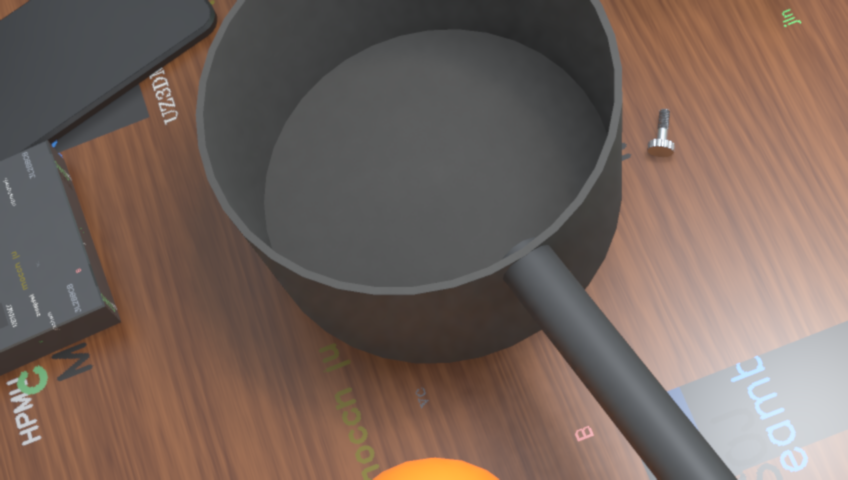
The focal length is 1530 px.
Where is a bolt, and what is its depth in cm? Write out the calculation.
Pixel: (661, 140)
Endpoints: (661, 109), (661, 156)
Span in pixels = 156 - 109 = 47 px
True span ≈ 2.2 cm
Distance = focal length · true span / span in pixels = 1530 · 2.2 / 47 = 71.6 cm
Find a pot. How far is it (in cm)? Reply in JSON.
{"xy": [438, 183], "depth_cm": 68.5}
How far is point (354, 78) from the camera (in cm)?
71.1
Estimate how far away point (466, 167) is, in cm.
68.6
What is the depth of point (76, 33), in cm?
73.8
